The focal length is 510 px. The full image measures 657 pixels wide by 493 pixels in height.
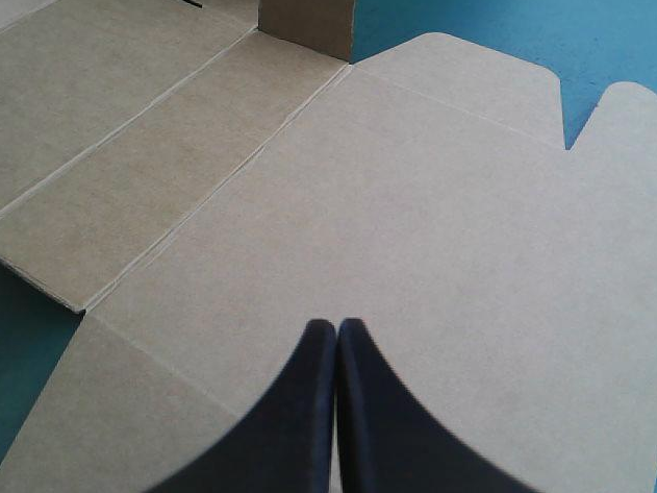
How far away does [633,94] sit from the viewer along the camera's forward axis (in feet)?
1.391

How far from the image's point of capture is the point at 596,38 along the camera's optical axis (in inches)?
18.49

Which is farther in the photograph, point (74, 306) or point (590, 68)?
point (590, 68)

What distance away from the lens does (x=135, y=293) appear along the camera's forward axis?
29.1cm

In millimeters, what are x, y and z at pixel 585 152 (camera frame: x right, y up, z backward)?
(190, 69, -381)

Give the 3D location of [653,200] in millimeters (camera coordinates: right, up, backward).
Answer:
(224, 32, -357)

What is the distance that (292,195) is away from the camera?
0.340m

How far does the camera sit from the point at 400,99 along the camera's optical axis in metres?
0.407

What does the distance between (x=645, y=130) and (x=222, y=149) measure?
12.71 inches

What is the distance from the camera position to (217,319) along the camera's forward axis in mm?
285

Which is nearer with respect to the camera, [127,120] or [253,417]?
[253,417]

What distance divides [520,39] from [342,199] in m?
0.259

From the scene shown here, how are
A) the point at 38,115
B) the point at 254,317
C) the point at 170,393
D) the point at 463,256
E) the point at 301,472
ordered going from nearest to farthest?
1. the point at 301,472
2. the point at 170,393
3. the point at 254,317
4. the point at 463,256
5. the point at 38,115

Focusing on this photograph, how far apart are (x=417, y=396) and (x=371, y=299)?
0.193 feet

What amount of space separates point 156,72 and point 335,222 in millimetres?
203

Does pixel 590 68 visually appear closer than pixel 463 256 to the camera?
No

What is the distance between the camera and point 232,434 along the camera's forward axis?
0.075 m

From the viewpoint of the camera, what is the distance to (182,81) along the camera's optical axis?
401 mm

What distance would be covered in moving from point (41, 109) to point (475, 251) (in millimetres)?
320

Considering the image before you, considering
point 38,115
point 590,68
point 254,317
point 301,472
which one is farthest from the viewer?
point 590,68

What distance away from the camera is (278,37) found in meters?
0.445

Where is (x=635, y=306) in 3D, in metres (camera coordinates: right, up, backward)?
(0.180, -0.035, -0.307)

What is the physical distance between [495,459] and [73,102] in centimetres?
36.1
